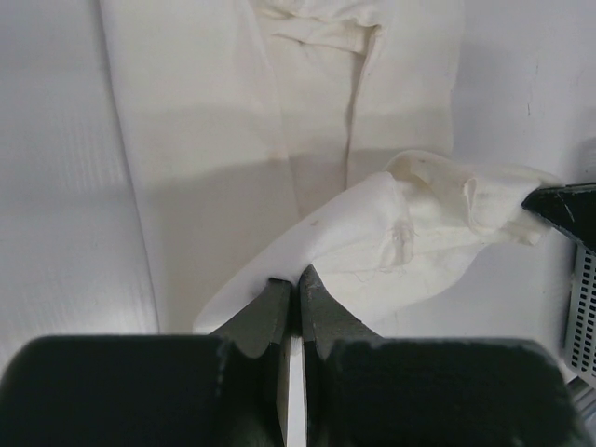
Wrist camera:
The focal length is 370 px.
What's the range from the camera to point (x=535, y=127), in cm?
39.7
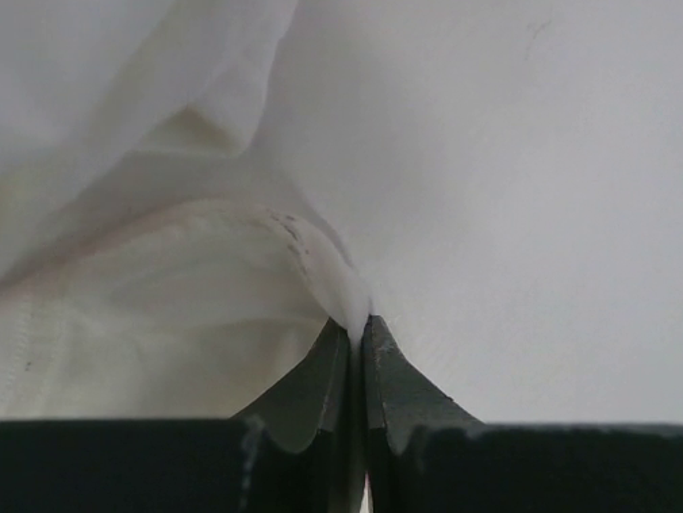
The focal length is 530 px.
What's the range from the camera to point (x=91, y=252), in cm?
14.7
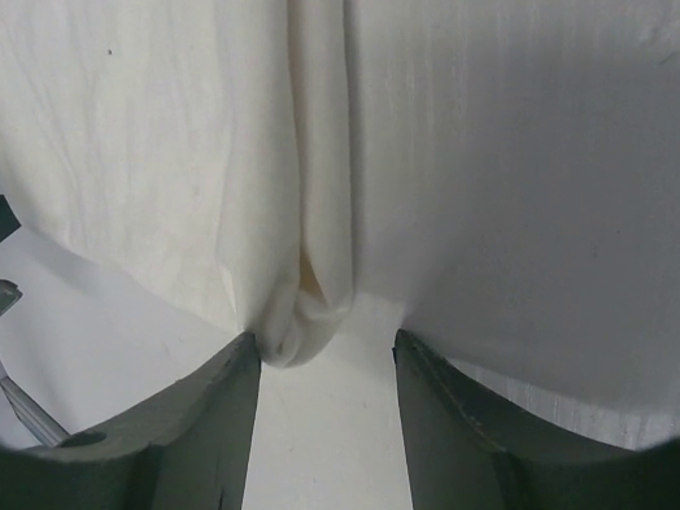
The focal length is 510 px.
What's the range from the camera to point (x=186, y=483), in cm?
7.3
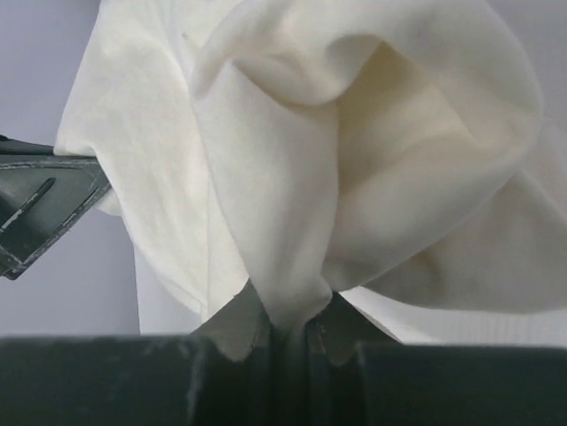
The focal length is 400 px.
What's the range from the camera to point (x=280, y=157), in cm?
10.2
